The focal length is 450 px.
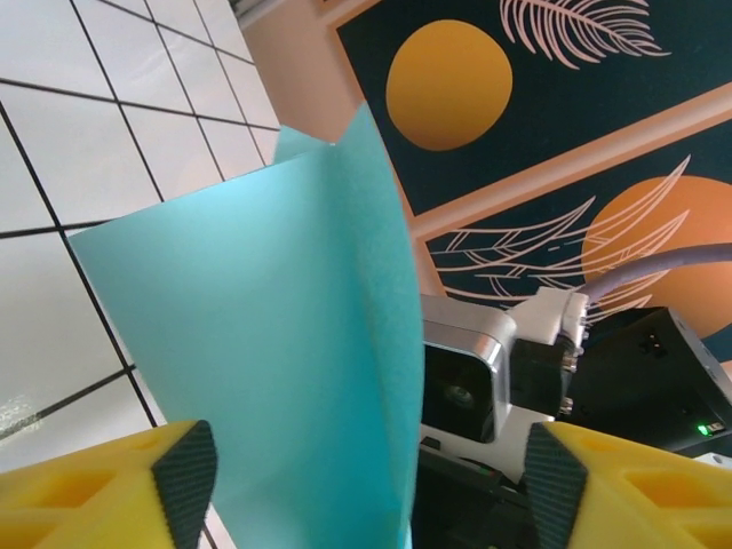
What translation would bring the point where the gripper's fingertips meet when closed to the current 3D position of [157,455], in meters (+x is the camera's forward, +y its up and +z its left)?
(-0.020, 0.005, 0.036)

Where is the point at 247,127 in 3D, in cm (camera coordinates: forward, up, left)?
(55.6, 18.5, 14.3)

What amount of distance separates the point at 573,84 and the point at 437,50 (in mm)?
193

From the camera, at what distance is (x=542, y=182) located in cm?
63.9

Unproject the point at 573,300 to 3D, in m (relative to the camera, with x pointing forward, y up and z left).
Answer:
(0.147, -0.008, -0.068)

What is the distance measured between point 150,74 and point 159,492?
1.464 feet

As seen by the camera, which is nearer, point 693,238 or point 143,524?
point 143,524

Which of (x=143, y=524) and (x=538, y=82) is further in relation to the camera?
(x=538, y=82)

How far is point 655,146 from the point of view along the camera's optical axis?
58.7 cm

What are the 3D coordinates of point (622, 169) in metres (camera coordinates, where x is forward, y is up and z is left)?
(0.605, 0.145, -0.349)

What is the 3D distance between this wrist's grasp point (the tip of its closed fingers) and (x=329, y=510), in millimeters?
46

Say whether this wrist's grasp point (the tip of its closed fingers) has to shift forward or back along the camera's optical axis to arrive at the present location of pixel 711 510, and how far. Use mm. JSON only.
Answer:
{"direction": "back", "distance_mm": 35}

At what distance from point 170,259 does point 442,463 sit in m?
0.122

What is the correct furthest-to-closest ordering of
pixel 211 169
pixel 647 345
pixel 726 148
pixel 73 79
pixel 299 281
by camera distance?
pixel 726 148
pixel 211 169
pixel 73 79
pixel 647 345
pixel 299 281

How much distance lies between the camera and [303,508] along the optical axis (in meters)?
0.125

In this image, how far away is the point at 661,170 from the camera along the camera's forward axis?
23.25 inches

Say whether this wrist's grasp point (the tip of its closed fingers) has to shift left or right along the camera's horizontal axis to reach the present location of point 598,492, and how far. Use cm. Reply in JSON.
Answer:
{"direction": "right", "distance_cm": 3.3}

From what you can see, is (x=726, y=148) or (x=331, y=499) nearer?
(x=331, y=499)

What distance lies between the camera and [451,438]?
177 mm

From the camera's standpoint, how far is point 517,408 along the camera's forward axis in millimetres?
143

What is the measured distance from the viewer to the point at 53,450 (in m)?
0.239

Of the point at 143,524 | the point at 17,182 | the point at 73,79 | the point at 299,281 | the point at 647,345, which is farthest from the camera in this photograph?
the point at 73,79

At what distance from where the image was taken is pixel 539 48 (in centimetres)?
60.7

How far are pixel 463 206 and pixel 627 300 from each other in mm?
266

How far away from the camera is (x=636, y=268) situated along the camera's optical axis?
17.4 centimetres

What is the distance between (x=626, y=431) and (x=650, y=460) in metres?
0.149

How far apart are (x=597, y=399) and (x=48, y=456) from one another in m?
0.276
